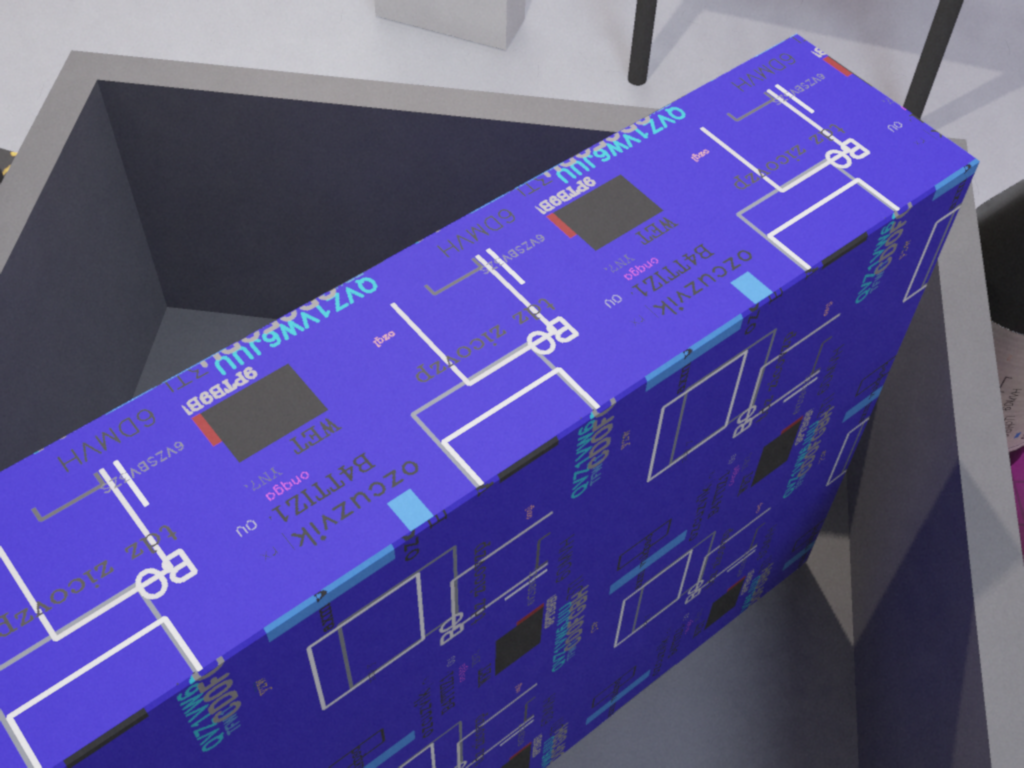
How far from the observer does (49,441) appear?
412 mm

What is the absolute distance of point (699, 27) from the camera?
6.151 ft

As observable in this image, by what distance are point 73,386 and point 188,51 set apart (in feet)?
4.945

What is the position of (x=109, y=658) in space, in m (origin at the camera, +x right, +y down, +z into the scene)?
(-0.068, 0.047, 0.212)

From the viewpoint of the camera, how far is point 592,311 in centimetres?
26.0

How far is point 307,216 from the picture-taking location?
0.457 metres

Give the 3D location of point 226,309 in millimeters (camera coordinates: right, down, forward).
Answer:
(-116, -30, 507)

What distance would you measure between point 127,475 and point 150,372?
266 mm

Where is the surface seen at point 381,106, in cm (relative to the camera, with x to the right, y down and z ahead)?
(-4.3, -9.1, 41.1)

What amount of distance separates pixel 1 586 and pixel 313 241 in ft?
0.864

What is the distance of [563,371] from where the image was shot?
0.251m

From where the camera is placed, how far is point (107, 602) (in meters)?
0.218

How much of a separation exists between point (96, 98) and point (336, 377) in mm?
220

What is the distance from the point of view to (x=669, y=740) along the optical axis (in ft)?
1.331

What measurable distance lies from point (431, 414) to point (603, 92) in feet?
5.254

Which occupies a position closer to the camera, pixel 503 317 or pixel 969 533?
pixel 503 317

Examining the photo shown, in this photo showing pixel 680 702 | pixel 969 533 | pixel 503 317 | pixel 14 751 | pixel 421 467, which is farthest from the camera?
pixel 680 702

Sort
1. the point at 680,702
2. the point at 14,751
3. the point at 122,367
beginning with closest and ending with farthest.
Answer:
the point at 14,751 → the point at 680,702 → the point at 122,367

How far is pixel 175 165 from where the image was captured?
44.4cm

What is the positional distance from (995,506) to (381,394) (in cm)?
17.2

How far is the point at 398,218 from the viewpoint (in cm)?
45.2

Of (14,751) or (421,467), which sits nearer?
(14,751)
